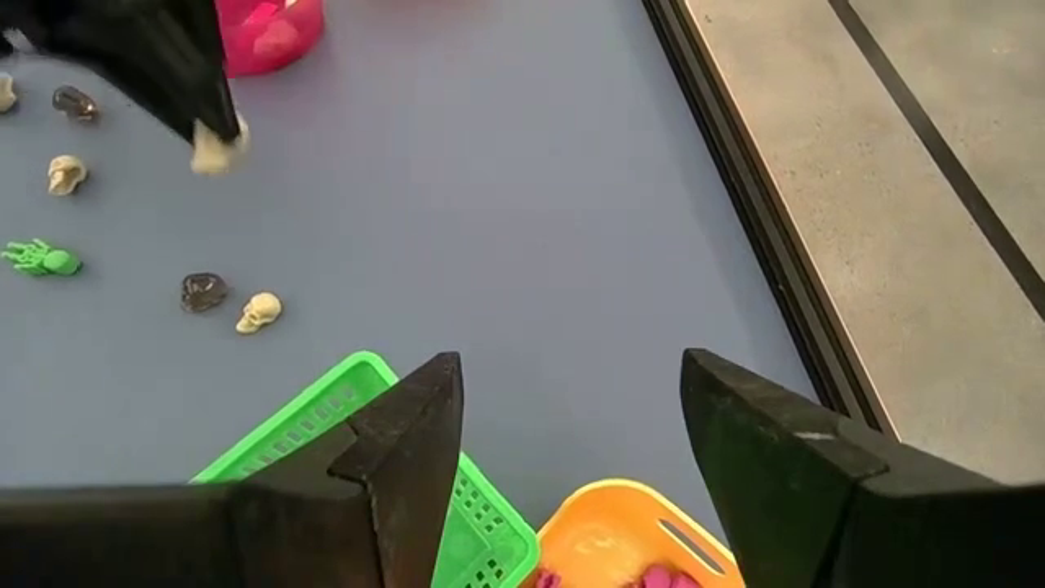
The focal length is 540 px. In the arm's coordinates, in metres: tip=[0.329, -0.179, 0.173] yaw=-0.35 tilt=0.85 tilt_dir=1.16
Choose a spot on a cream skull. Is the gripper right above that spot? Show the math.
Cream skull: pixel (263, 309)
Going straight down, the gripper lands at: (515, 494)
Gap right in the image ≈ -0.134 m
Gap up in the image ≈ 0.088 m
Image right, in the arm's axes = (cos(yaw), sin(yaw)) = (cos(-0.35), sin(-0.35)) = (0.939, -0.343)
Image up, in the arm's axes = (-sin(yaw), cos(yaw)) = (0.343, 0.939)
Move = gap right × image right + gap up × image up = -0.134 × (0.939, -0.343) + 0.088 × (0.343, 0.939) = (-0.096, 0.129) m
Goal = tip + move = (0.329, -0.179) + (-0.096, 0.129) = (0.233, -0.050) m
Length of the move = √((-0.096)² + 0.129²) = 0.161 m
Lined up (within 0.02 m)? 0.161 ≥ 0.02, so no
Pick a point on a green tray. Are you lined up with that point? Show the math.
Green tray: pixel (487, 547)
Going straight down, the gripper lands at: (515, 494)
Gap right in the image ≈ -0.013 m
Gap up in the image ≈ -0.024 m
Image right, in the arm's axes = (cos(yaw), sin(yaw)) = (cos(-0.35), sin(-0.35)) = (0.939, -0.343)
Image up, in the arm's axes = (-sin(yaw), cos(yaw)) = (0.343, 0.939)
Move = gap right × image right + gap up × image up = -0.013 × (0.939, -0.343) + (-0.024) × (0.343, 0.939) = (-0.020, -0.018) m
Goal = tip + move = (0.329, -0.179) + (-0.020, -0.018) = (0.309, -0.197) m
Length of the move = √((-0.020)² + (-0.018)²) = 0.027 m
Lined up (within 0.02 m)? 0.027 ≥ 0.02, so no
